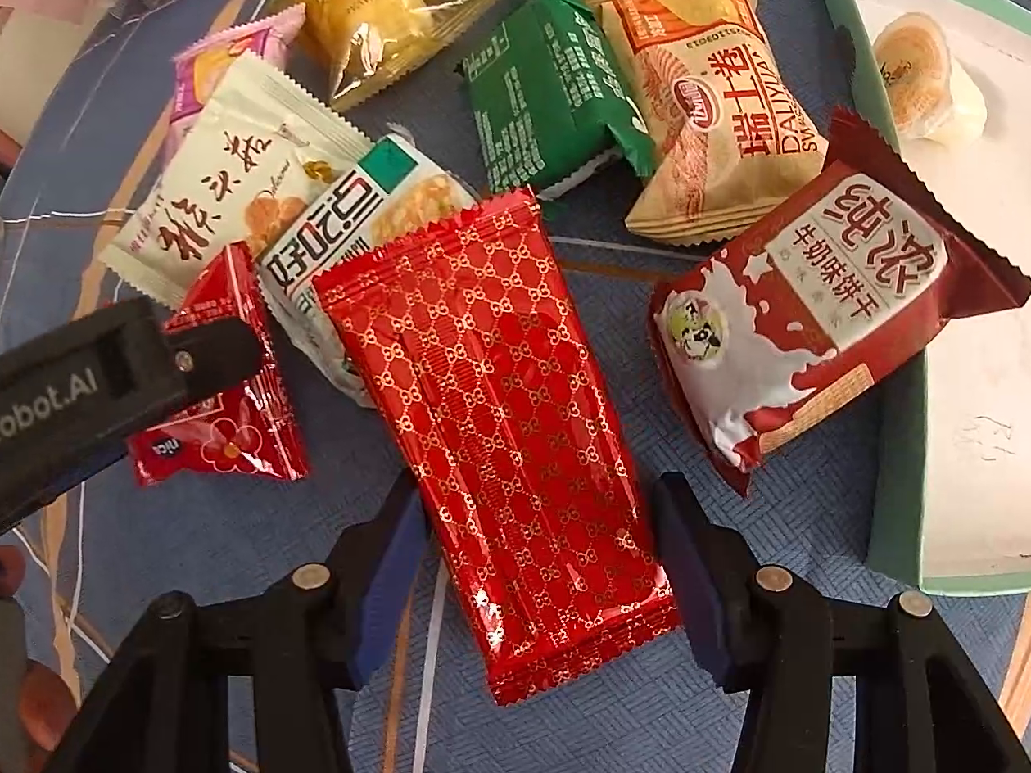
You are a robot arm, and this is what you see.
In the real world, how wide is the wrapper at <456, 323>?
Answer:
About 4.4 cm.
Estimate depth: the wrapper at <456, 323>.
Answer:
About 10.5 cm.
